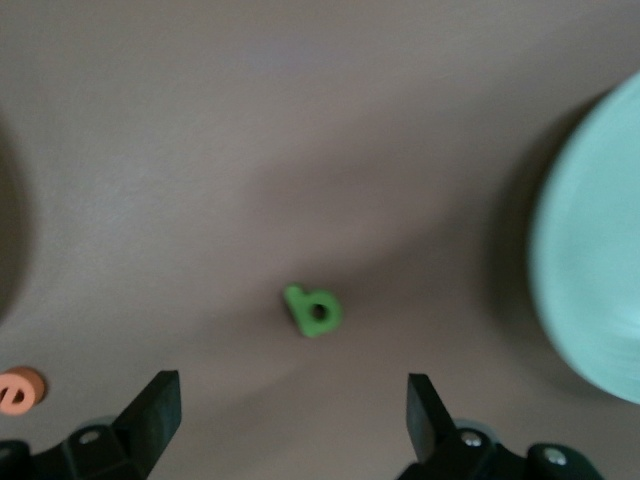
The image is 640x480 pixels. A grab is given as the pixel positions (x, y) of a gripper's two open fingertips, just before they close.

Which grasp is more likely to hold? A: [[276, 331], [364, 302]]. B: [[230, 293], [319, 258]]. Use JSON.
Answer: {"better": "A", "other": "misses"}

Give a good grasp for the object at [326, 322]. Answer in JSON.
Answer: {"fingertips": [[278, 320], [351, 286]]}

